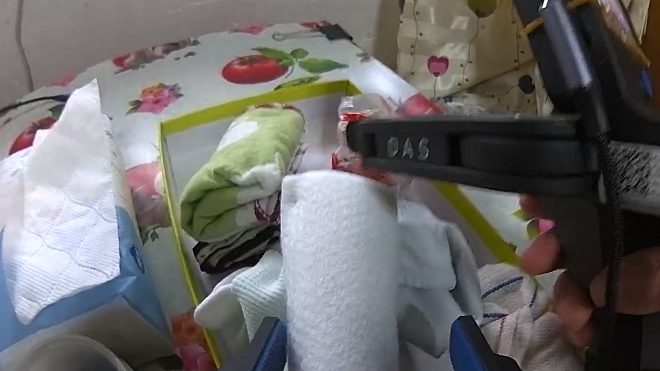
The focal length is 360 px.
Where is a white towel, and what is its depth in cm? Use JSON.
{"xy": [339, 238], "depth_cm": 12.6}
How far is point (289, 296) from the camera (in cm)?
12.1
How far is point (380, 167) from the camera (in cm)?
12.1
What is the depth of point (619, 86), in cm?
6.5
